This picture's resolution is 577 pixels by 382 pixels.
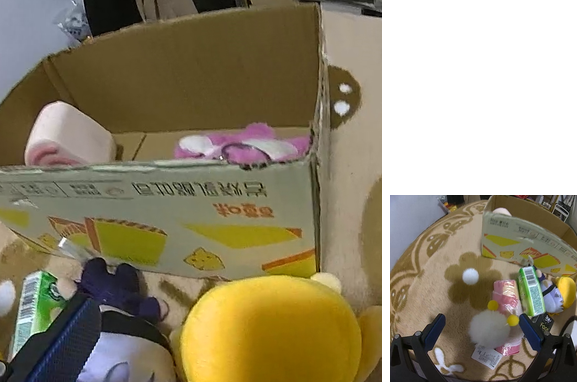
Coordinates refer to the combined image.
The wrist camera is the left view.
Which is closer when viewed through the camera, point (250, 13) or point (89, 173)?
point (89, 173)

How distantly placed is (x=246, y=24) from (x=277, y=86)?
55 mm

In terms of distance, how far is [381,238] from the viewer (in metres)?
0.19

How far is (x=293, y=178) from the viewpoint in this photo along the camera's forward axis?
0.375 feet

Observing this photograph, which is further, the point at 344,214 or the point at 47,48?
the point at 47,48

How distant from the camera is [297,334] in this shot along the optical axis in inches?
5.23

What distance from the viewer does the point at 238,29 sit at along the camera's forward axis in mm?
216

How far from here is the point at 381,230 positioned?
19.2cm

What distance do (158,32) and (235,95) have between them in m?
0.08

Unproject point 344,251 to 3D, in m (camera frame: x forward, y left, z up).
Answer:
(0.193, -0.094, -0.038)

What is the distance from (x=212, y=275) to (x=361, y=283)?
0.09 m

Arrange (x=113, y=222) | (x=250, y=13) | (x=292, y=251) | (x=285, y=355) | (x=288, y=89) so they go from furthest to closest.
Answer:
(x=288, y=89) > (x=250, y=13) > (x=113, y=222) > (x=292, y=251) > (x=285, y=355)

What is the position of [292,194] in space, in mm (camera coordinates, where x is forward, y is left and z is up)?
(122, -37, -1)

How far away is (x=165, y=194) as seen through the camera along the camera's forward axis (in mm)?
143

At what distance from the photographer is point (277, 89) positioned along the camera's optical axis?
0.800 ft

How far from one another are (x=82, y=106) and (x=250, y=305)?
0.857 ft

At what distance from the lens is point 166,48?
0.25 meters
